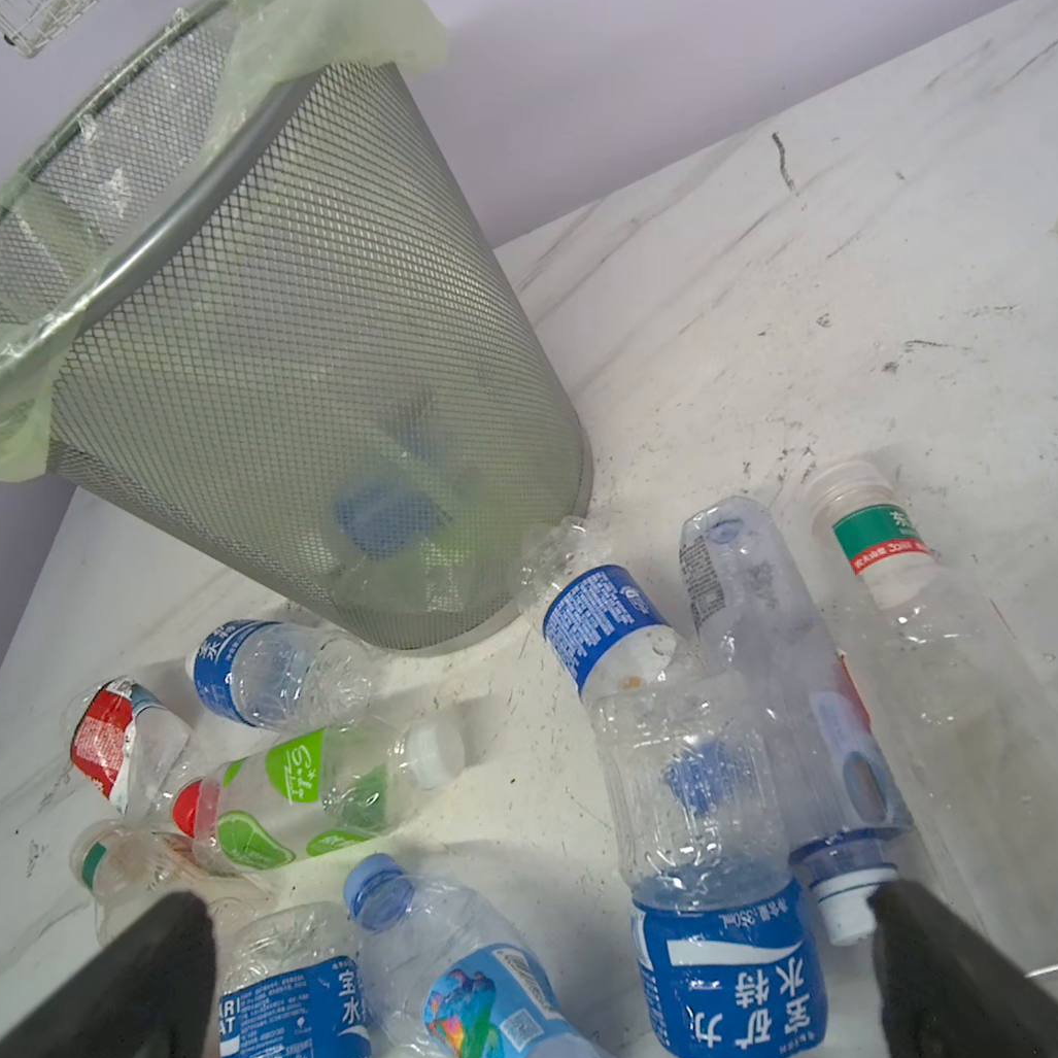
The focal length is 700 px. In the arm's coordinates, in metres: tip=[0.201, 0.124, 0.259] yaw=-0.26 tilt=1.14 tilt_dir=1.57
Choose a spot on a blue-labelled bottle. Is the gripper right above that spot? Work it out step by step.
Blue-labelled bottle: at (734, 987)
Where the gripper would land: (811, 987)
Gap right in the image ~ -0.022 m
Gap up in the image ~ 0.000 m
Image right, in the arm's axes = (cos(yaw), sin(yaw)) = (cos(-0.26), sin(-0.26)) = (0.966, -0.257)
Image up, in the arm's axes = (-sin(yaw), cos(yaw)) = (0.257, 0.966)
Move = gap right * image right + gap up * image up = -0.022 * (0.966, -0.257) + 0.000 * (0.257, 0.966) = (-0.021, 0.006) m
Goal = tip + move = (0.201, 0.124) + (-0.021, 0.006) = (0.180, 0.130) m
Length of the move = sqrt((-0.021)**2 + 0.006**2) = 0.022 m
Lined up (within 0.02 m)? 0.022 >= 0.02, so no
